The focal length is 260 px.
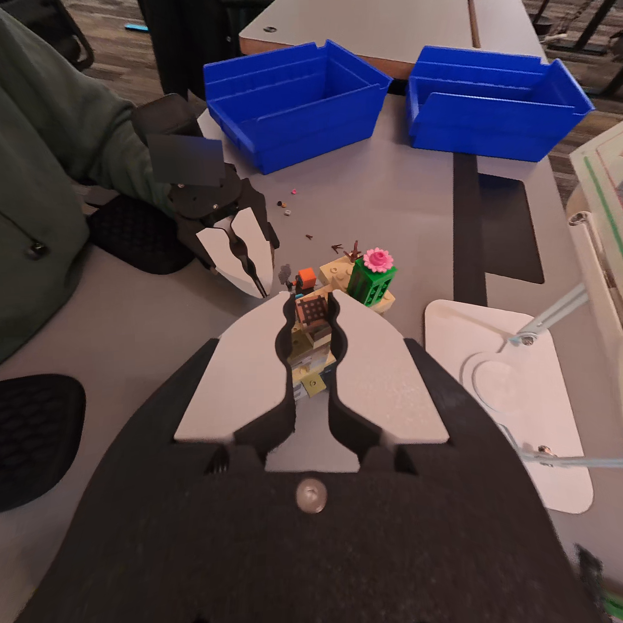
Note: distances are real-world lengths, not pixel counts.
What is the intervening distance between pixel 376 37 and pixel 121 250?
0.826 m

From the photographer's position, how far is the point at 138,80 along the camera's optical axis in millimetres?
2207

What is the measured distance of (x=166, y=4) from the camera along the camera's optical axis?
0.949 metres

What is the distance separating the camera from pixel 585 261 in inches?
7.67

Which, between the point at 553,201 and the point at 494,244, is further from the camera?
the point at 553,201

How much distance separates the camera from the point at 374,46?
65.2 cm

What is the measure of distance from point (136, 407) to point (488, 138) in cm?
74.0

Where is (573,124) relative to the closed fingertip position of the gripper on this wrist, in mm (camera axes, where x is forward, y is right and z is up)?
(326, 471, 328)

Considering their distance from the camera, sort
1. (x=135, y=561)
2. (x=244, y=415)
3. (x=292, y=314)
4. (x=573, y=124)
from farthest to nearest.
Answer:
(x=573, y=124)
(x=292, y=314)
(x=244, y=415)
(x=135, y=561)

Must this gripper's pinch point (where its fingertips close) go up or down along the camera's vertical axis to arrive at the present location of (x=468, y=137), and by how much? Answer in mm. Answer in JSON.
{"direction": "up", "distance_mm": 336}

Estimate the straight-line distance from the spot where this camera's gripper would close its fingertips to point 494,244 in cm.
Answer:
43.0

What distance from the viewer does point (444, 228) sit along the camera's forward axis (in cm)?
44.5

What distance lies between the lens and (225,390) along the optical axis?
75 millimetres

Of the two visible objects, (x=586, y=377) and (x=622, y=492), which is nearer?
(x=622, y=492)

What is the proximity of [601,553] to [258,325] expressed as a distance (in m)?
0.398

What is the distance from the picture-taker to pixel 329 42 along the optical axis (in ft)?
1.814

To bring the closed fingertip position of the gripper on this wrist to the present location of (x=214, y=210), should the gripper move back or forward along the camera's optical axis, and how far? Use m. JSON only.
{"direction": "forward", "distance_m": 0.123}

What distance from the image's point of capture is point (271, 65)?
53.1 cm

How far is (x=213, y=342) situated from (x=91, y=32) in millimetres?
4362

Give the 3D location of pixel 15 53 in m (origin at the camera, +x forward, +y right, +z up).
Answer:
(0.308, -0.348, 0.303)

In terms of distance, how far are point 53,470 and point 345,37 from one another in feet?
3.328

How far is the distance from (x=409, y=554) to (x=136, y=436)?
0.206 ft

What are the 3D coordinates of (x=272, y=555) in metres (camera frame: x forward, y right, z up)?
(0.042, -0.006, -0.039)

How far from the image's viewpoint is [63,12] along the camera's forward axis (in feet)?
4.318

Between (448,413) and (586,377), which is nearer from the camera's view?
(448,413)

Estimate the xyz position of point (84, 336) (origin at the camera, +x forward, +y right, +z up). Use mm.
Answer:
(332, -288, -32)

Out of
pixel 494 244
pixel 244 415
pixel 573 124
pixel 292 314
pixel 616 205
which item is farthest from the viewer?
pixel 573 124
